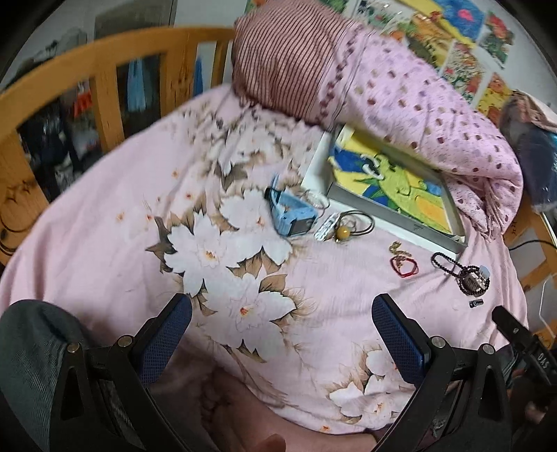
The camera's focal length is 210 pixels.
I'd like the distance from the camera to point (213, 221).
~25.8 cm.
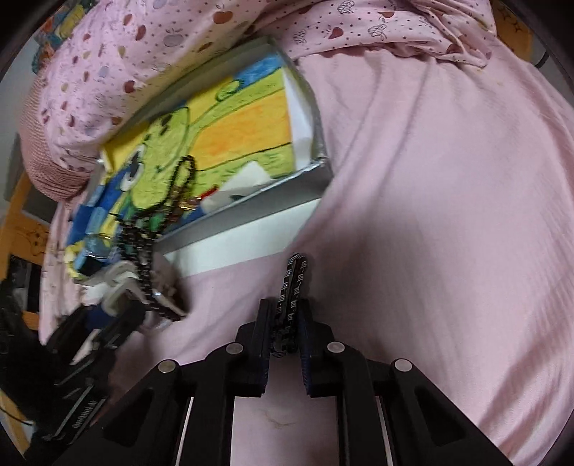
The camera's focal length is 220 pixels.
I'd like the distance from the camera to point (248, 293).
~13.4 cm.
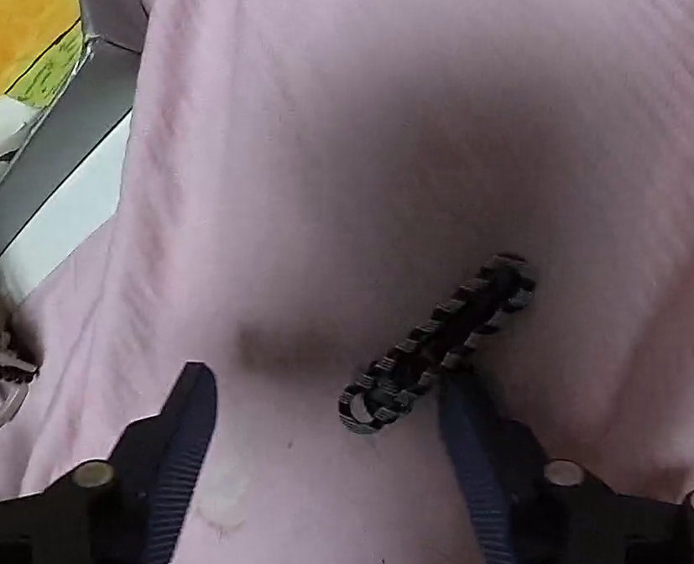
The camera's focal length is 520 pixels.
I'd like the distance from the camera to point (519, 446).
~8.6 cm.
